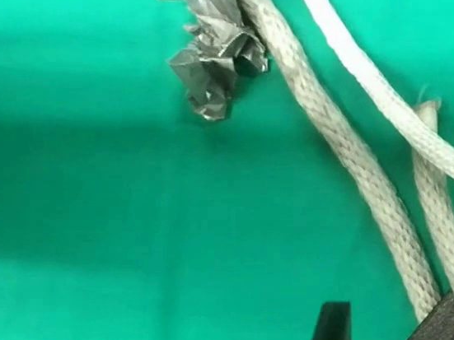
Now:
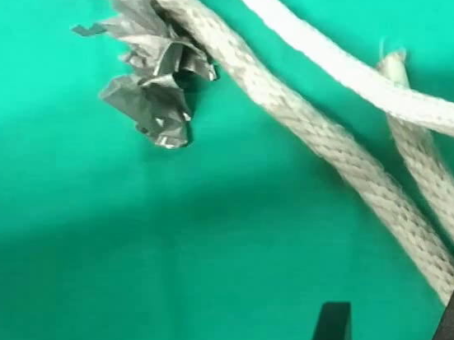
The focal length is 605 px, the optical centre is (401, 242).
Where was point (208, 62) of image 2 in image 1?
[263, 55]
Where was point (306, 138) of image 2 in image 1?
[337, 149]
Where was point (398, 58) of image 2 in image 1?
[434, 106]
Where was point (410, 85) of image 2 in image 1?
[440, 132]
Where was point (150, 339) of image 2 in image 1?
[137, 280]
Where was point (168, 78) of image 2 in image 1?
[229, 61]
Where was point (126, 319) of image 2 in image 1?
[118, 256]
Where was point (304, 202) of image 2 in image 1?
[317, 199]
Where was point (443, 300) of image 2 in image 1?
[418, 315]
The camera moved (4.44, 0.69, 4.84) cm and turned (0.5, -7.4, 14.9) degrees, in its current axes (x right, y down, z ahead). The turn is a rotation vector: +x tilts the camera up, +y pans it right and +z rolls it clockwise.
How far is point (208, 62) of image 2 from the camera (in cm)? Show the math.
Match in image 1: (263, 55)
Lens distortion: small
Corrected for the turn = (263, 55) rotated by (-0.5, 7.4, -14.9) degrees = (301, 96)
Disparity in x = 301 − 208 = 93 px
Pixels from centre = 301 − 401 = -100 px
Depth = (focal length × move right − pixels from centre × move ahead) ÷ disparity = (605 × 4.44 − (-100) × 4.84) ÷ 93 = (2686.2 − (-484)) ÷ 93 = 3170.2 ÷ 93 = 34.1 cm
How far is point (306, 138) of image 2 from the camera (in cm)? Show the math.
Match in image 1: (337, 149)
Lens distortion: small
Corrected for the turn = (337, 149) rotated by (-0.5, 7.4, -14.9) degrees = (394, 164)
Disparity in x = 394 − 306 = 88 px
Pixels from centre = 394 − 401 = -7 px
Depth = (focal length × move right − pixels from centre × move ahead) ÷ disparity = (605 × 4.44 − (-7) × 4.84) ÷ 88 = (2686.2 − (-33.88)) ÷ 88 = 2720.08 ÷ 88 = 30.9 cm
